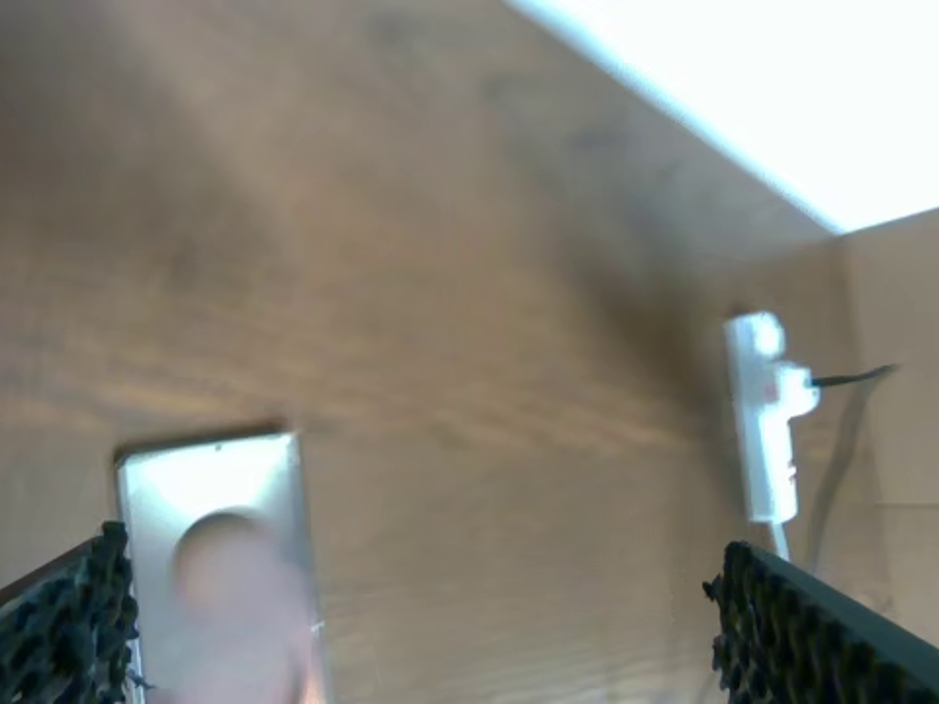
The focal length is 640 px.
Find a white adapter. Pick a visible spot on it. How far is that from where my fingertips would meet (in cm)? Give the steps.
Where the fingertips would meet: pixel (434, 578), depth ≈ 9.5 cm
White adapter: pixel (773, 392), depth ≈ 60.9 cm
Forward = object depth − fingertip depth = 60.9 − 9.5 = 51.4 cm
Right of the fingertips ≈ 32.2 cm
Down from the fingertips ≈ 0.4 cm
Straight-line distance = √(forward² + right² + down²) = √(51.4² + 32.2² + 0.4²) = 60.7 cm
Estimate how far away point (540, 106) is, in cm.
50.1
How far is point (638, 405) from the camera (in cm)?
52.5
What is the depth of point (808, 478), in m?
0.750
